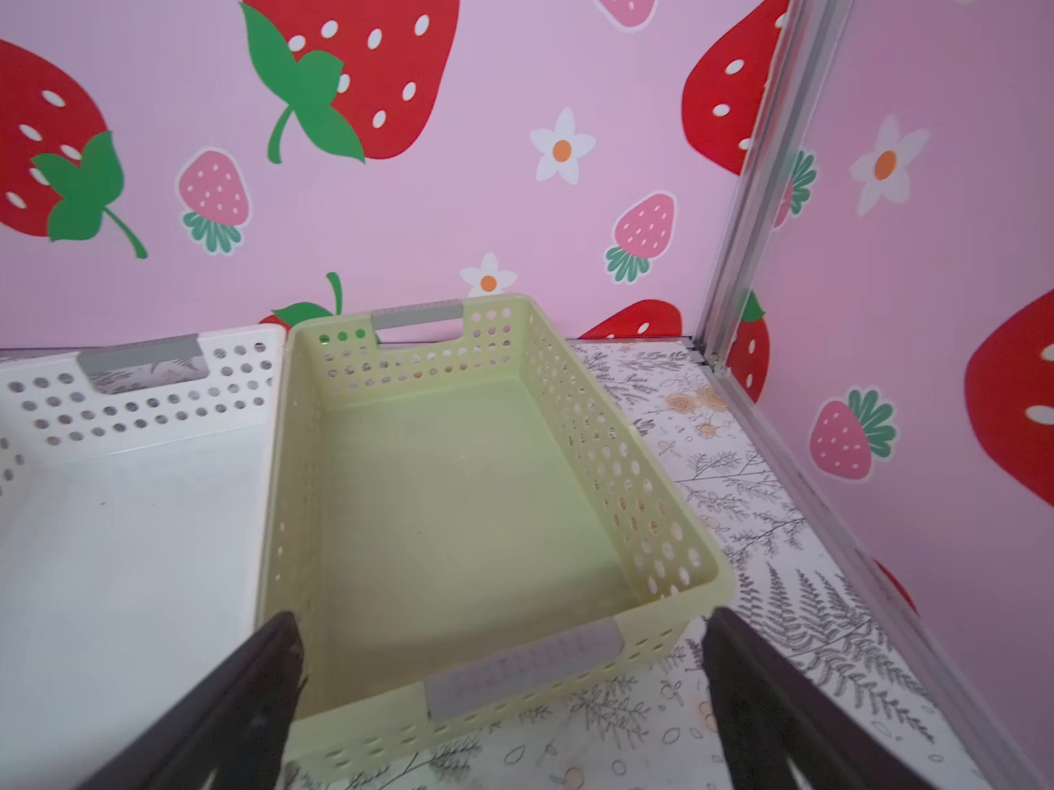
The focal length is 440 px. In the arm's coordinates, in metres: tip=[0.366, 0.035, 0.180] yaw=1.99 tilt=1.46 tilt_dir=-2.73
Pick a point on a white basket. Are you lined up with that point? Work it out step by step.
White basket: at (74, 505)
Going straight down, the gripper lands: below the picture
Error right in the picture ~ -0.305 m
Error up in the picture ~ 0.178 m
Picture right, in the arm's axes = (cos(yaw), sin(yaw)) = (cos(1.99), sin(1.99)) = (-0.407, 0.913)
Picture up, in the arm's axes = (-sin(yaw), cos(yaw)) = (-0.913, -0.407)
Move = error right * picture right + error up * picture up = -0.305 * (-0.407, 0.913) + 0.178 * (-0.913, -0.407) = (-0.038, -0.351) m
Goal = tip + move = (0.366, 0.035) + (-0.038, -0.351) = (0.328, -0.316) m
Distance to move = sqrt((-0.038)**2 + (-0.351)**2) = 0.353 m
Lined up (within 0.02 m)? 0.353 >= 0.02, so no
